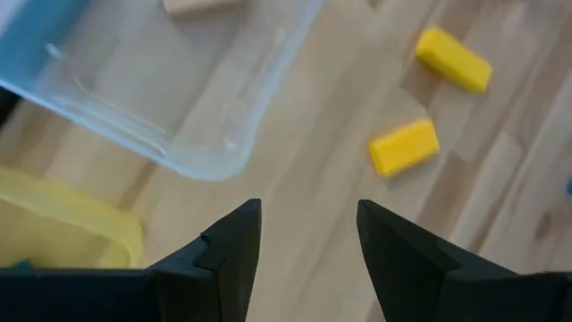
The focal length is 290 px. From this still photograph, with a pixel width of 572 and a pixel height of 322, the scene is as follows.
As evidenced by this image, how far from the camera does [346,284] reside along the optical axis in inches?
10.15

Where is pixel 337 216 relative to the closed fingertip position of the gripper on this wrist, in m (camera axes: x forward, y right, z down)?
(0.143, 0.033, 0.027)

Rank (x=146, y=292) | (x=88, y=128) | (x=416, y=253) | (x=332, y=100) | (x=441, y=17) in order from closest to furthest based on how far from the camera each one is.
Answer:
(x=146, y=292), (x=416, y=253), (x=88, y=128), (x=332, y=100), (x=441, y=17)

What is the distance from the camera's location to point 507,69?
289 millimetres

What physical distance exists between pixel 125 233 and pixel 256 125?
0.412ft

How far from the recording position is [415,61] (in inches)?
10.35

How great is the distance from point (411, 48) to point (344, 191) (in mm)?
144

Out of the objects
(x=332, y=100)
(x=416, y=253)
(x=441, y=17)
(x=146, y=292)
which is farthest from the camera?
(x=441, y=17)

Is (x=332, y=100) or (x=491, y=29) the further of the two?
(x=491, y=29)

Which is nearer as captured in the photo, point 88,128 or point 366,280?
point 88,128

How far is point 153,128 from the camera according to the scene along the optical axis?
21.2 centimetres

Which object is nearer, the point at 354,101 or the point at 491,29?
the point at 354,101

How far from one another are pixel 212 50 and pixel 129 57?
59 mm

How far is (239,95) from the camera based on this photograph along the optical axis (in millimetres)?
226

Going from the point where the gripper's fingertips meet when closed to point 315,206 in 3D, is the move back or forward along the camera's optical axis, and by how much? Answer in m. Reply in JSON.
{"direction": "forward", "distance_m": 0.137}

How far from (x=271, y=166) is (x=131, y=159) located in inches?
4.08

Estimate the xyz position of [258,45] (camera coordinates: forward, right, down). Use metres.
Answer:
(0.228, -0.023, -0.093)

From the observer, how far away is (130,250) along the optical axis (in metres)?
0.213

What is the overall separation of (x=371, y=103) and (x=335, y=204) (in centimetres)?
9.4

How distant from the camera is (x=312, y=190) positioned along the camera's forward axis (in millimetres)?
245

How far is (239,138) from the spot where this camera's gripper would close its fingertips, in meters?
0.134

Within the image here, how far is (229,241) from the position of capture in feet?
0.230

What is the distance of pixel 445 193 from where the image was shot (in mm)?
279

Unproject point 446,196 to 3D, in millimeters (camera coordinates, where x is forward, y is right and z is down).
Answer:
(279, 154, 32)

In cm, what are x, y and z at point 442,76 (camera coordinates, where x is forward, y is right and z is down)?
(27.1, 14.6, -8.2)

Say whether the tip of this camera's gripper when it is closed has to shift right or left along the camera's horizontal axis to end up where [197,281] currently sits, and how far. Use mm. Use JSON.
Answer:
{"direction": "left", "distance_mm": 24}

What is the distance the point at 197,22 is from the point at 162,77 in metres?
0.049
